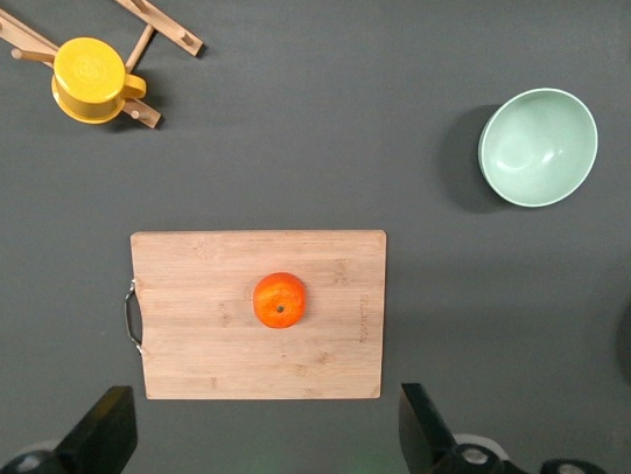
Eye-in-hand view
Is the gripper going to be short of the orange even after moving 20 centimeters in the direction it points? Yes.
